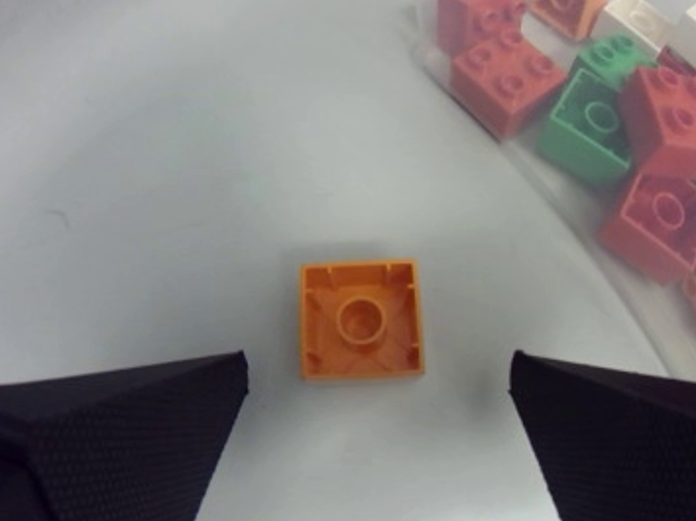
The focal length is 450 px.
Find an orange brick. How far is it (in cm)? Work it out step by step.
Pixel: (356, 293)
Opposite edges: (301, 323), (419, 317)
Size in pixels = √((419 - 301)² + (323 - 317)²) = 118 px
Real size ≈ 3.2 cm
Depth = focal length · real size / size in pixels = 450 · 3.2 / 118 = 12.2 cm
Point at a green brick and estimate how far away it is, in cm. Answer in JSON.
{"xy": [584, 144], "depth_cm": 11.5}
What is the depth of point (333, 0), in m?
0.195
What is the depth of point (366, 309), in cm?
12.1
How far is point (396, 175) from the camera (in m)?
0.157
